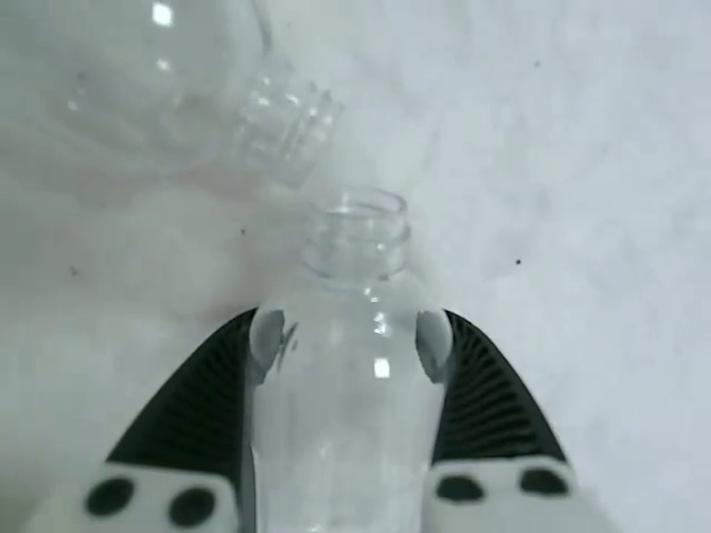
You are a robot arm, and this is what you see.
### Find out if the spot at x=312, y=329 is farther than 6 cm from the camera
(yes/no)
Yes.

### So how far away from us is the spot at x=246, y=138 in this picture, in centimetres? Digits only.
11

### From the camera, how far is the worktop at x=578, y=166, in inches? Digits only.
5

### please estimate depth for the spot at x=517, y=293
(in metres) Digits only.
0.13

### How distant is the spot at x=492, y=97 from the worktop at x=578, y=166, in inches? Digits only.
1

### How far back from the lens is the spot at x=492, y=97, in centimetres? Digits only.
11

